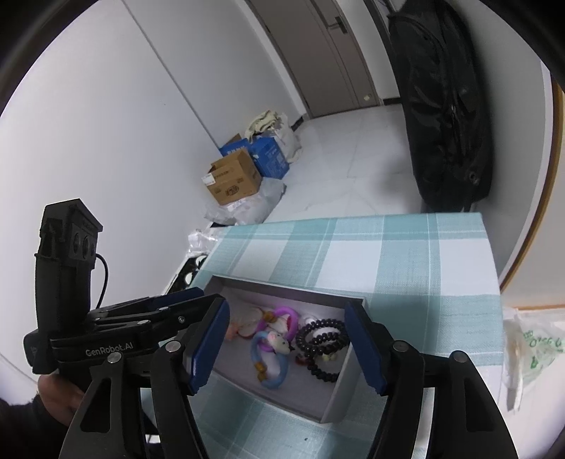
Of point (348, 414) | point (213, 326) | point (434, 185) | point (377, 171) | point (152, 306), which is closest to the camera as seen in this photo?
point (213, 326)

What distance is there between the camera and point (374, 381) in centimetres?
6.2

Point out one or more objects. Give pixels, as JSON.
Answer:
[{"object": "black bracelets", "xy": [327, 321]}, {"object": "thin plastic bag", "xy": [530, 353]}]

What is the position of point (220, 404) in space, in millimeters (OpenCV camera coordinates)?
(-76, 179, 187)

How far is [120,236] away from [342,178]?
1189mm

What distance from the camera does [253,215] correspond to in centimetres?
110.0

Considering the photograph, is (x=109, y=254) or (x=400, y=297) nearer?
(x=400, y=297)

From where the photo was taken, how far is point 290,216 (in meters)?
1.11

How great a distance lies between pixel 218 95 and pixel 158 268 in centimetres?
122.0

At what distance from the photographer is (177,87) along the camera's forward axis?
0.93 metres

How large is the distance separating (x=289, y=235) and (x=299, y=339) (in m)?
0.18

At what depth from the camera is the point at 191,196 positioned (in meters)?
1.13

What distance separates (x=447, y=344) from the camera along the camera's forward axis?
14.0 cm

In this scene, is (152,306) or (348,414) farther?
(152,306)

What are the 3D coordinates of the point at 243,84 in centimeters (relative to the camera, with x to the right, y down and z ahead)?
(-36.7, -131.5, 140.7)

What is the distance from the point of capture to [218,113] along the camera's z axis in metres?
1.24

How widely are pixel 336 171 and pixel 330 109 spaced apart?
1.39 metres

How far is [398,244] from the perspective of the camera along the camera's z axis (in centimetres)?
23.8
